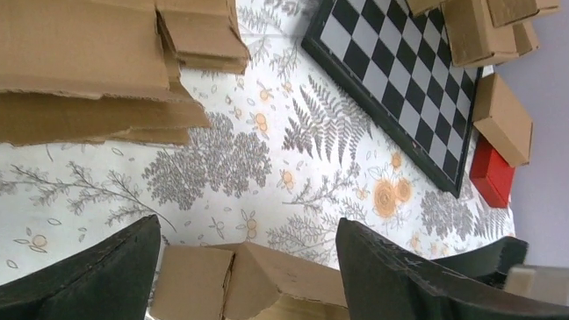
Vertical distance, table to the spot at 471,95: 2.1 cm.
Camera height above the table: 27.0 cm.
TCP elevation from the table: 14.7 cm.
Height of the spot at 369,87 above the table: 2.0 cm.
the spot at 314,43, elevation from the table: 2.0 cm.
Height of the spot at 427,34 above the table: 2.1 cm.
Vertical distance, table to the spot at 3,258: 0.0 cm.
